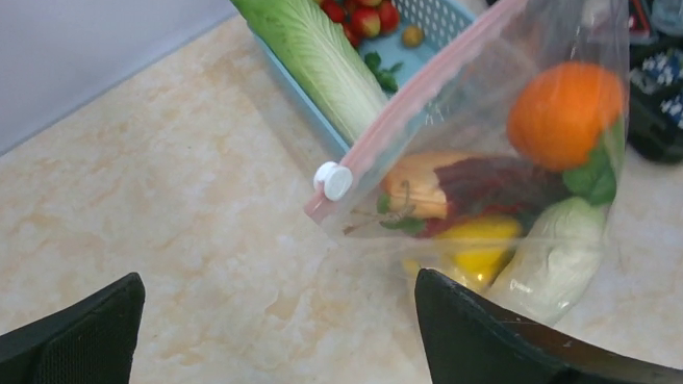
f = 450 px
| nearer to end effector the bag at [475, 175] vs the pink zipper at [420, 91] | pink zipper |
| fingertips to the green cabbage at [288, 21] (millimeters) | 431 |
